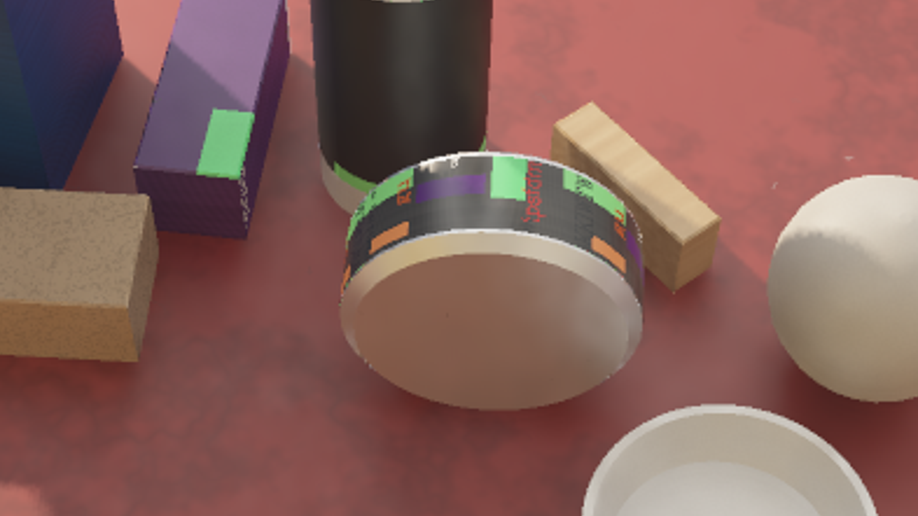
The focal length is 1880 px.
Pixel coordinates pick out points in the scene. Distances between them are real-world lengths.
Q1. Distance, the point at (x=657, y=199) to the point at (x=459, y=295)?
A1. 4 inches

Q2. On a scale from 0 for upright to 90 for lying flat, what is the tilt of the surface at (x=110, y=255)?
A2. 90°

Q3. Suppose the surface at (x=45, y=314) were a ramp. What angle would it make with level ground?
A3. 88°

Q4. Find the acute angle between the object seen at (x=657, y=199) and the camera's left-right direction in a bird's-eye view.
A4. 51°

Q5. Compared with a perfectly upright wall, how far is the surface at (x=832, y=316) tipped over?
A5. 28°

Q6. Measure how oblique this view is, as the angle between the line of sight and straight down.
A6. 37°

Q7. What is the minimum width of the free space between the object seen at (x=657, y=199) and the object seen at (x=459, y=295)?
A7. 1 inch

